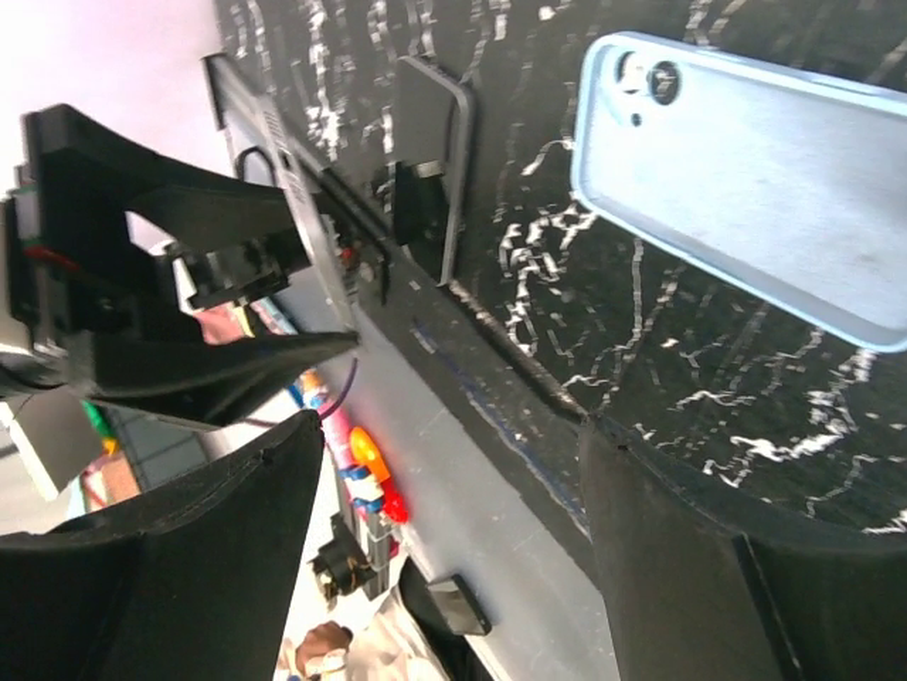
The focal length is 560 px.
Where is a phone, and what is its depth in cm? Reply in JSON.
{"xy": [760, 170], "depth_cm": 20.2}
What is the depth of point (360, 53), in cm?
39.3
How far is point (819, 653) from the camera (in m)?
0.056
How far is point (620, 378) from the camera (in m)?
0.311
